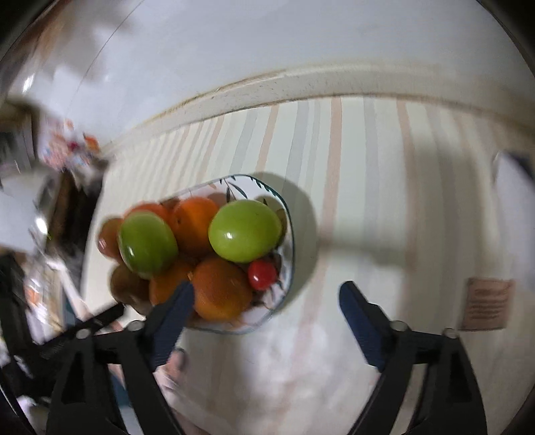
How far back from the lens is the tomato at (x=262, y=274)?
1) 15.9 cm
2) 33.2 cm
1

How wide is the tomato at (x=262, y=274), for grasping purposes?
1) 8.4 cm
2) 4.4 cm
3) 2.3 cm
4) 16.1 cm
3

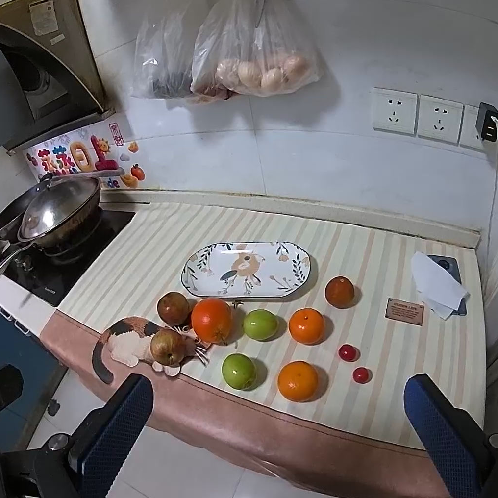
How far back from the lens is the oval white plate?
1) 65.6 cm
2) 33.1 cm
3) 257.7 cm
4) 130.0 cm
1

